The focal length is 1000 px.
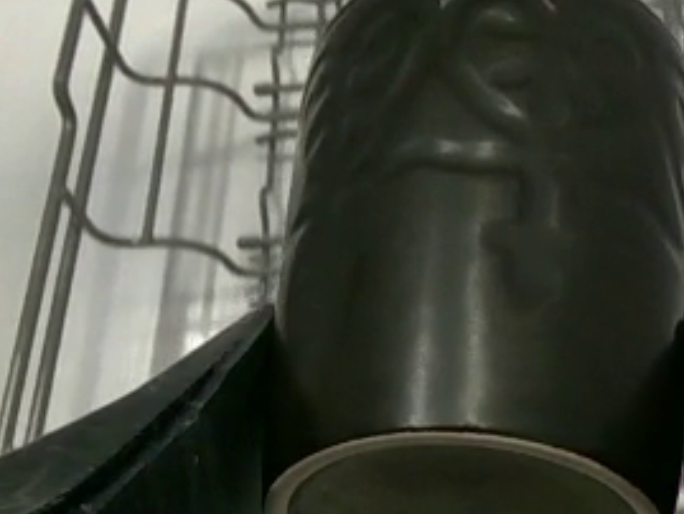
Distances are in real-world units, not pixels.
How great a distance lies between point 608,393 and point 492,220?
2.5 centimetres

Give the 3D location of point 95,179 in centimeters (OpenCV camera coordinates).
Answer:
(-11.4, -3.7, 49.8)

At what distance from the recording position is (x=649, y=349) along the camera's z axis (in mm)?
120

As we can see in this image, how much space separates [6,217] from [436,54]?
39.3 centimetres

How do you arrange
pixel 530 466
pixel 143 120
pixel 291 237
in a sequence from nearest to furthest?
pixel 530 466, pixel 291 237, pixel 143 120

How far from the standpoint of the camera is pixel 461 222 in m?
0.121

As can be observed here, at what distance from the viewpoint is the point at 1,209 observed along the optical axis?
1.634 feet

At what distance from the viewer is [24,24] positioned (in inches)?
22.06

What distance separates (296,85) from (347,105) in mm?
357

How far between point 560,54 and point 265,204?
339mm

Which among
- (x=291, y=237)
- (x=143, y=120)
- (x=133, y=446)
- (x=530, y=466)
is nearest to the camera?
(x=133, y=446)

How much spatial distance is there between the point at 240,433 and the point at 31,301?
0.320 metres

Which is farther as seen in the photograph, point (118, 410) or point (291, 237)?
point (291, 237)

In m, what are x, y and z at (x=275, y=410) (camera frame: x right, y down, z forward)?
(-0.008, 0.019, 0.128)

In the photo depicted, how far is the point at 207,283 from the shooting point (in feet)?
1.502

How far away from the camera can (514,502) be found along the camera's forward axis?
0.415 feet

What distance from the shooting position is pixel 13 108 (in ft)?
1.739

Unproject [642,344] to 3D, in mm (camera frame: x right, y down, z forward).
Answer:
(37, 11, 119)

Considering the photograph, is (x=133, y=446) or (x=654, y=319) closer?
(x=133, y=446)

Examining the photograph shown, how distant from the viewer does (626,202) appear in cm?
12.6

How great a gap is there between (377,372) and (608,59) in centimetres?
5.8

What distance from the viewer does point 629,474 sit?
11.2 cm

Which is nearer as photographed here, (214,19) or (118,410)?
(118,410)
